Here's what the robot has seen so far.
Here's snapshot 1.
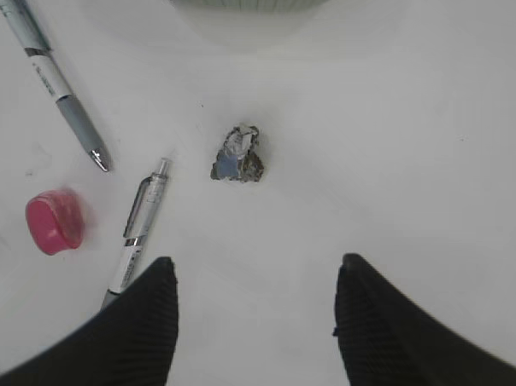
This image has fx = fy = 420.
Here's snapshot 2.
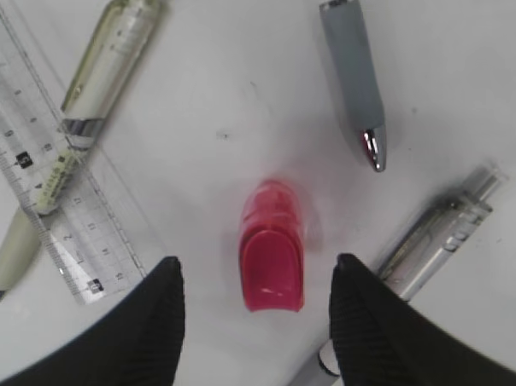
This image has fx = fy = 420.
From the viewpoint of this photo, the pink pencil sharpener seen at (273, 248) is 12.1 cm away.
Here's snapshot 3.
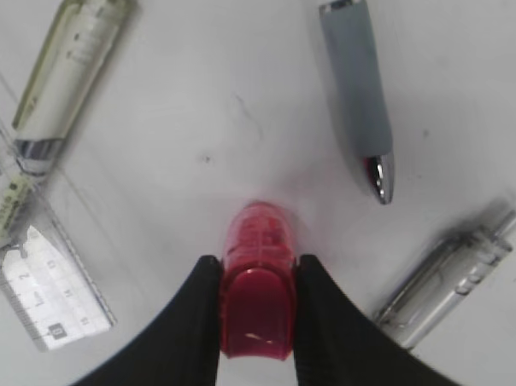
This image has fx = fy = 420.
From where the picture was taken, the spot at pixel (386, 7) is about 10.8 cm away.
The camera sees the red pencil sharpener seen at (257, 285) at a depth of 10.0 cm.
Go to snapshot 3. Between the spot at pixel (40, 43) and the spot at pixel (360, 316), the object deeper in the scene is the spot at pixel (40, 43).
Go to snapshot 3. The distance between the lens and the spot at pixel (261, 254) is 10.5 cm.
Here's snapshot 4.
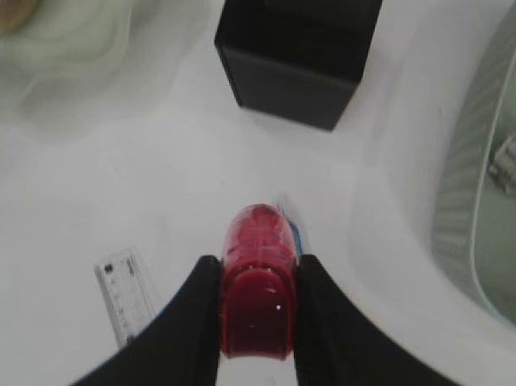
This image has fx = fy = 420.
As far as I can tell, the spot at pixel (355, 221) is 29.6 cm from the camera.
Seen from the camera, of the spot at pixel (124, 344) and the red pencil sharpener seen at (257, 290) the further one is the spot at pixel (124, 344).
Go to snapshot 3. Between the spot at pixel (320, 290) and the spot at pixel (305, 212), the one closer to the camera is the spot at pixel (320, 290).
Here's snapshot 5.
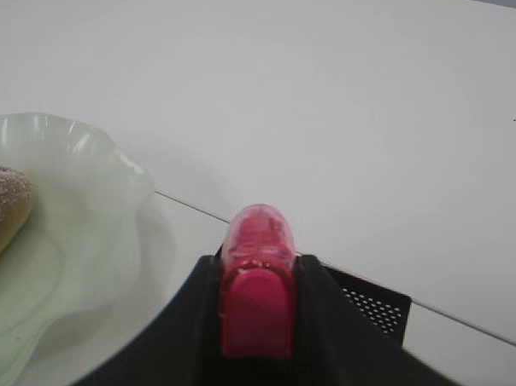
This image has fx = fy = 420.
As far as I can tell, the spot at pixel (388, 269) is 28.6 cm from the camera.
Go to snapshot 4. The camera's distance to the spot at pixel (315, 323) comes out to 8.6 cm.
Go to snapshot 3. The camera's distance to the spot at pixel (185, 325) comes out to 8.2 cm.
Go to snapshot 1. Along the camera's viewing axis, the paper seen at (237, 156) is 25.5 cm out.
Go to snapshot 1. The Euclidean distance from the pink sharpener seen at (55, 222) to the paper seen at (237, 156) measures 11.8 cm.
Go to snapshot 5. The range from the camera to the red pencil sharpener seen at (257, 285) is 10.1 cm.
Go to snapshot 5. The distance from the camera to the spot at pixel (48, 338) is 24.9 cm.
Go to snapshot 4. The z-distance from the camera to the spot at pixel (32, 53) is 31.0 cm.
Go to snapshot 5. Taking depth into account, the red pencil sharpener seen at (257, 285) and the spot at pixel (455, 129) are 36.8 cm apart.
